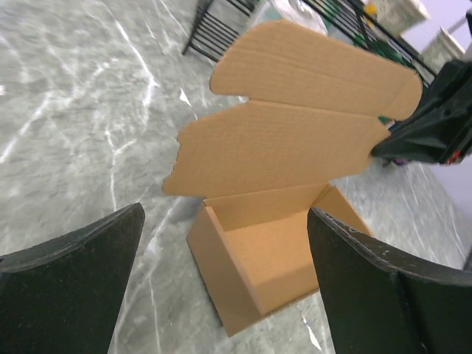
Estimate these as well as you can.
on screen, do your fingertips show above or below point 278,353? above
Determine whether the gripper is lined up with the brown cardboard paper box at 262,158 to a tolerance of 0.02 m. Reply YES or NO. NO
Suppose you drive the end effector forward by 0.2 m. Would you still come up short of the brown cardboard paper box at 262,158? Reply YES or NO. NO
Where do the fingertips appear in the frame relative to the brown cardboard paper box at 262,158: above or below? below
